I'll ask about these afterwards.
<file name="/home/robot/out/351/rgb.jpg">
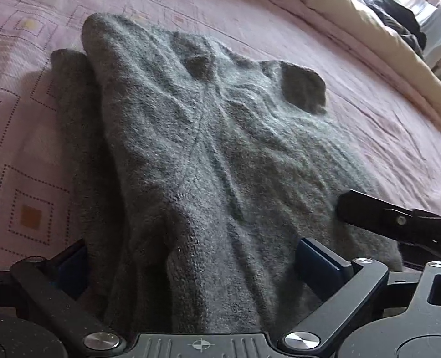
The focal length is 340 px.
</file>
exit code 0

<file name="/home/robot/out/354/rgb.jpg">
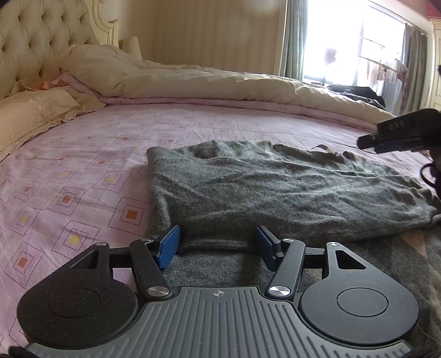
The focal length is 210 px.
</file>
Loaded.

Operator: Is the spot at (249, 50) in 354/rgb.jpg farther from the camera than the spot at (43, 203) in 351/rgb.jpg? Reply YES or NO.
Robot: YES.
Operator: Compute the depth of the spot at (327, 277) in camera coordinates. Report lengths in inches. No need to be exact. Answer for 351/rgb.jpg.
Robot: 4 inches.
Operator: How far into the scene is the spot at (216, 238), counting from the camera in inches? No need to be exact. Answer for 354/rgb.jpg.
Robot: 6 inches.
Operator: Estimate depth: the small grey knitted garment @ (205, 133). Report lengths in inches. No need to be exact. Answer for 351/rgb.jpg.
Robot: 6 inches.
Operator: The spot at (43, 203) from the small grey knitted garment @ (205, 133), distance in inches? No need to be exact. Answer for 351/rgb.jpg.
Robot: 3 inches.
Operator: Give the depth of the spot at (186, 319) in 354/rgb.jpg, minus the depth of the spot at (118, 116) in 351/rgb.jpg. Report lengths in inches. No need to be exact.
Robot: -3 inches.
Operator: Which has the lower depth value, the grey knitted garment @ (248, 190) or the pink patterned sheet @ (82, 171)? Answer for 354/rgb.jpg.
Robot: The grey knitted garment.
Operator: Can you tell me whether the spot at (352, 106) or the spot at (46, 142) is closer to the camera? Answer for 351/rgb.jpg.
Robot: The spot at (46, 142).
